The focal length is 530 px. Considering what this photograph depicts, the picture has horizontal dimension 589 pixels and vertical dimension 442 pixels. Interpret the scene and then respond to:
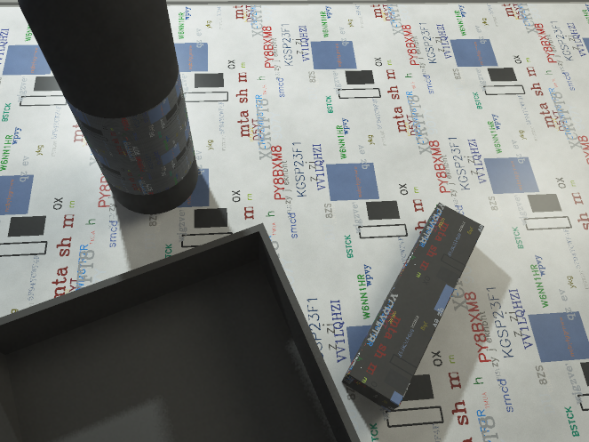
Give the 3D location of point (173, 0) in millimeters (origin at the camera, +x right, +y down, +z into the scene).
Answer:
(-337, -614, 1476)

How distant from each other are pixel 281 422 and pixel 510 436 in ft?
0.636

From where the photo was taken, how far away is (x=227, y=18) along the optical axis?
0.642 metres

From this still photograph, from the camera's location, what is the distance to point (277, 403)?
451mm

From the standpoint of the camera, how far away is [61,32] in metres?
0.312

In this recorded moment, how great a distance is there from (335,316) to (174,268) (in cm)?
15.2

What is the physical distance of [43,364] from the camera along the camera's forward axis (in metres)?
0.453

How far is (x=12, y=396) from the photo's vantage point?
44.0 cm

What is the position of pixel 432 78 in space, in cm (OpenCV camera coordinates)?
(16.1, -16.6, 62.0)

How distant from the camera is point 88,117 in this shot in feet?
1.273

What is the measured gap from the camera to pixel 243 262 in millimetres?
498

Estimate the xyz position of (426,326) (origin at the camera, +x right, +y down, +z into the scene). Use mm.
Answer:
(112, 89, 453)

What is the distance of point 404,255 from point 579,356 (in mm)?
179

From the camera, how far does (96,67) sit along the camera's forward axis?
33.5 cm

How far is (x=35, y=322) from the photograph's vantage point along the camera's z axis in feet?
1.389

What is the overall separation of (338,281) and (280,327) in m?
0.071
